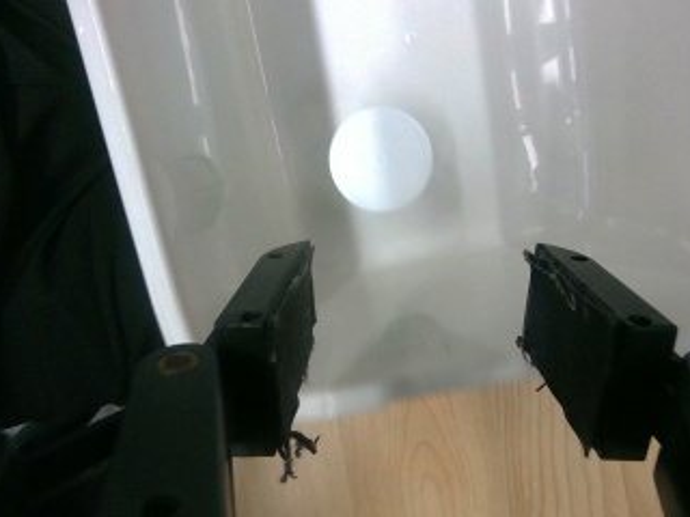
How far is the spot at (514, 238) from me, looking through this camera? 0.240 meters or so.
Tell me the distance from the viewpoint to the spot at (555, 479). 0.266 meters, roughly.
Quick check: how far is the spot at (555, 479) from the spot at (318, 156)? Roughly 0.229 meters in a straight line.
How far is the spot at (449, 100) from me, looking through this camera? Maybe 0.231 meters.
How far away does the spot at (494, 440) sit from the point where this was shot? The spot at (494, 440) sits about 0.264 meters away.
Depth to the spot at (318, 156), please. Looks like 0.241 meters.
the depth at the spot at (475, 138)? 0.234 meters, roughly.
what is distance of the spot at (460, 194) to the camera 0.239 meters or so.
